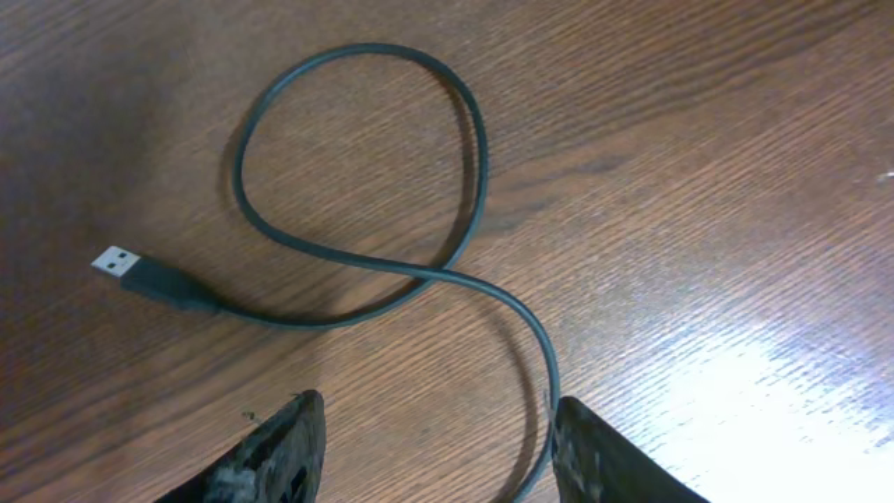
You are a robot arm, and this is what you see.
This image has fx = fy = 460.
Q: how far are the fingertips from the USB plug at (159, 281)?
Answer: 0.147 m.
